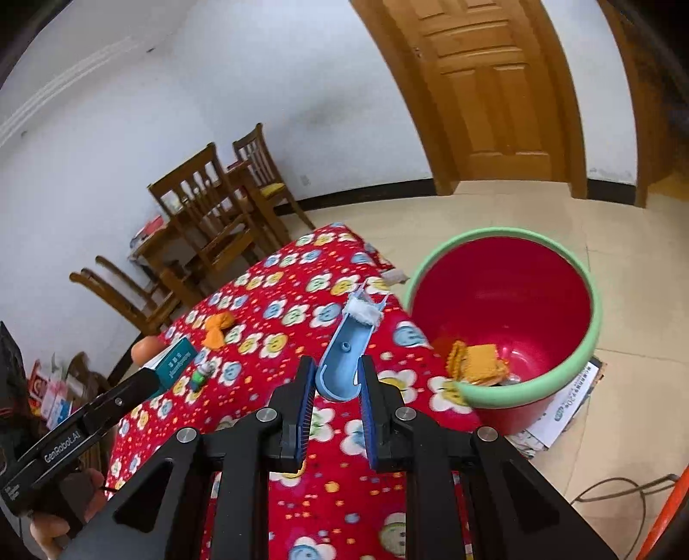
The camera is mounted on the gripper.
1. farther from camera: pixel 141,199 or pixel 403,241?
pixel 141,199
2. farther from camera: pixel 168,147 or pixel 209,166?
pixel 168,147
3. farther from camera: pixel 272,198 or pixel 231,205?
pixel 272,198
4. How far off is pixel 507,108 from whoever took this picture?
about 102 centimetres
